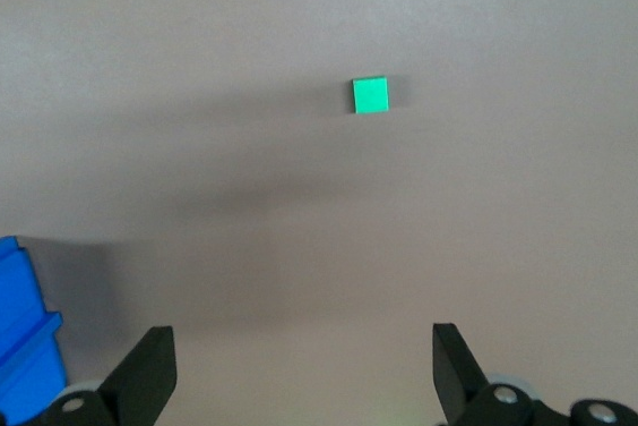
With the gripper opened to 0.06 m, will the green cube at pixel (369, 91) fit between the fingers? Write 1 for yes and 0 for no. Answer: 1
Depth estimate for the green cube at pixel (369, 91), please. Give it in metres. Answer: Around 0.463 m.
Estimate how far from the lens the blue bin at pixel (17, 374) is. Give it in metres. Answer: Around 0.519 m.
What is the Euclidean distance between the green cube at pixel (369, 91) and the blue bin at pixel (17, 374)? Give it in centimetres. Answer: Around 53.2 cm.
